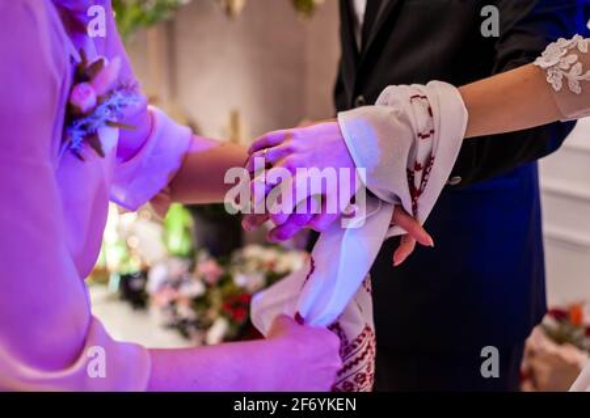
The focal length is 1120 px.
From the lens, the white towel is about 1.5 metres away.
